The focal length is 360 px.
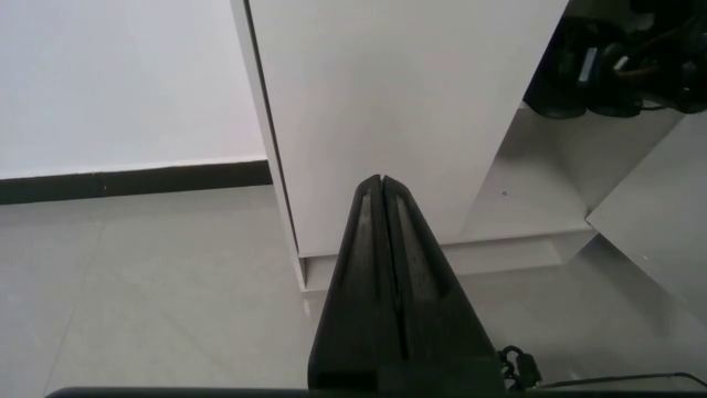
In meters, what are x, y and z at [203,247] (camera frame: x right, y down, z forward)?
(-0.270, 0.081, 0.660)

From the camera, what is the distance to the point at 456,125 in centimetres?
35.2

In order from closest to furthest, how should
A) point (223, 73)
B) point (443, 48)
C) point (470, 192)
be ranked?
point (443, 48)
point (470, 192)
point (223, 73)

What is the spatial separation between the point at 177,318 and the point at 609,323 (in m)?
0.730

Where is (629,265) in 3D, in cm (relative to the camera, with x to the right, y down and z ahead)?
(52.1, 11.8, 66.6)

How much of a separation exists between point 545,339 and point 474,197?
12.62 inches

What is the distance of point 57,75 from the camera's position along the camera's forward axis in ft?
1.748

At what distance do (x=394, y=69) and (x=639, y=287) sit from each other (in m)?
0.655

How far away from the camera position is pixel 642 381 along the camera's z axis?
0.565 meters

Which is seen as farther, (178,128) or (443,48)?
(178,128)

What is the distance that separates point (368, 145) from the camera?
0.358 metres

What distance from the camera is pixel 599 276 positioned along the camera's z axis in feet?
2.147

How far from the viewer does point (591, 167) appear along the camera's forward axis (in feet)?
1.828

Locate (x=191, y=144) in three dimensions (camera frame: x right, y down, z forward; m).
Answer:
(-0.287, -0.106, 0.648)

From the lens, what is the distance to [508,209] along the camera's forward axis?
560 millimetres

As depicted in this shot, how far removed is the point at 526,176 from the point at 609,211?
0.126m

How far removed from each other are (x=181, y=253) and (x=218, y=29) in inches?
15.23

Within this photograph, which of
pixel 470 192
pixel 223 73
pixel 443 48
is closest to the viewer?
pixel 443 48

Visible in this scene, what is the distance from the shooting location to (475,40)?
0.284 meters

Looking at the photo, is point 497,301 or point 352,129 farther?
point 497,301

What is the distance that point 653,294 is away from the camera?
63.7 cm

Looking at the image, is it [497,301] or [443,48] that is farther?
[497,301]

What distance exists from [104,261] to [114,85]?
1.014 feet
